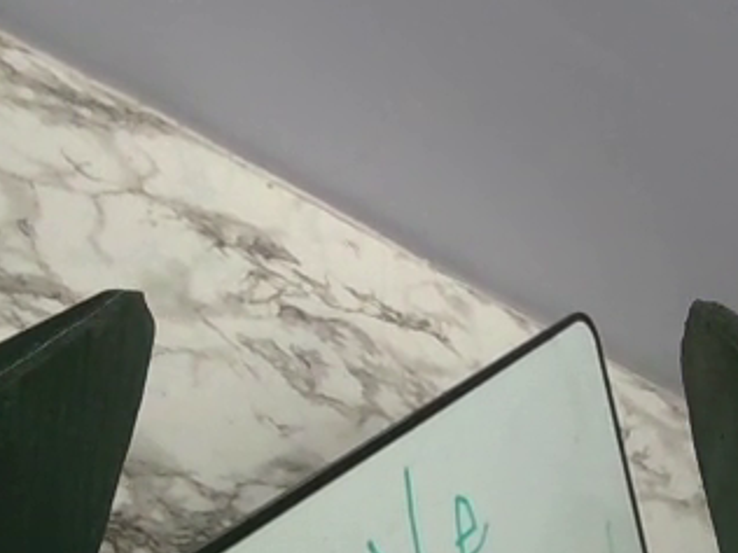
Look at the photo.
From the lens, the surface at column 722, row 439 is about 0.124 m away.
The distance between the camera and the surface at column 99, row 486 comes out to 0.135 m.
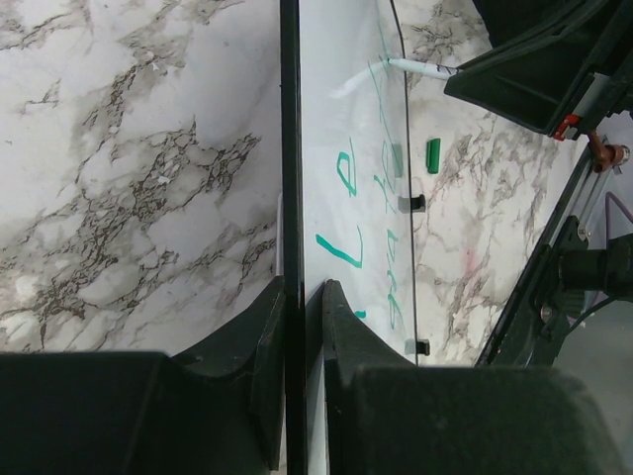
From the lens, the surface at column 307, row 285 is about 0.129 m away.
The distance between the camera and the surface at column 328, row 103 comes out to 0.171 m.
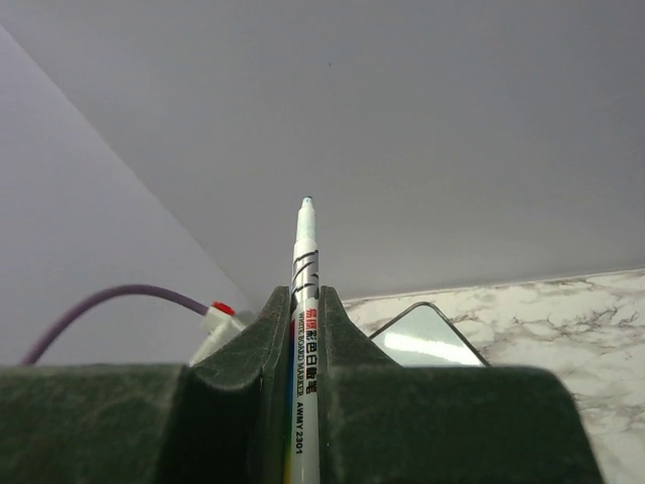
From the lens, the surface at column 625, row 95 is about 0.494 m away.
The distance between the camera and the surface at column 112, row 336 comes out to 0.814 m.
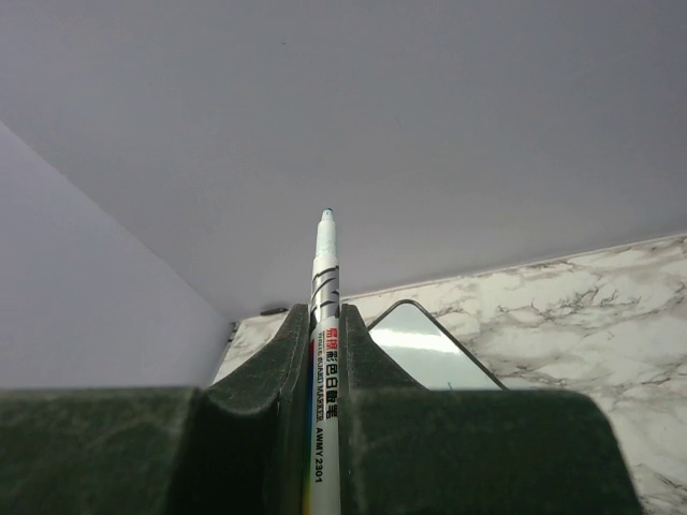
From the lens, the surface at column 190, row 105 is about 0.664 m away.
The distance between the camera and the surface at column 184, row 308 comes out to 1.009 m.
